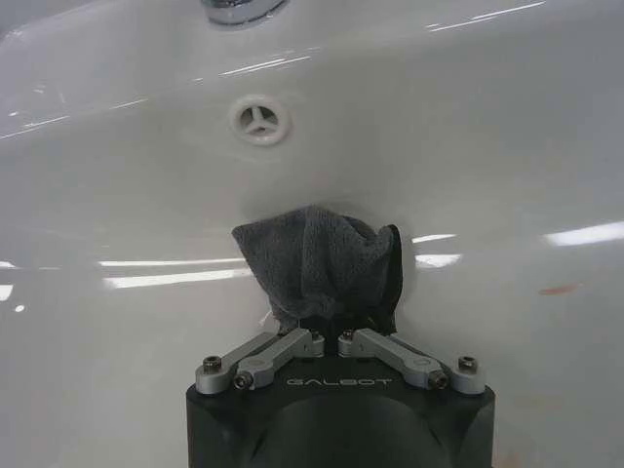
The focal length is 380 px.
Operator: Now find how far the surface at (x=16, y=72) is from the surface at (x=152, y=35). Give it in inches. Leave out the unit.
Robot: 3.4
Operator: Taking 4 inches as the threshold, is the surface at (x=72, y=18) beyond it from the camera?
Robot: Yes
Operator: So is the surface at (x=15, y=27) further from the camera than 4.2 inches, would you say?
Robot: Yes
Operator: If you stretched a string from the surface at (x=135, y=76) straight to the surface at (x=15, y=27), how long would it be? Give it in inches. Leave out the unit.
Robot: 3.3
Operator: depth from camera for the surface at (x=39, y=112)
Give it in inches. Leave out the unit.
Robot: 8.2
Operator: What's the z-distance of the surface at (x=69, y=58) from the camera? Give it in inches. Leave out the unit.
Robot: 8.1
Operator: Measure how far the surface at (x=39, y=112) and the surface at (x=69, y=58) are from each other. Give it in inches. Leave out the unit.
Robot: 1.4
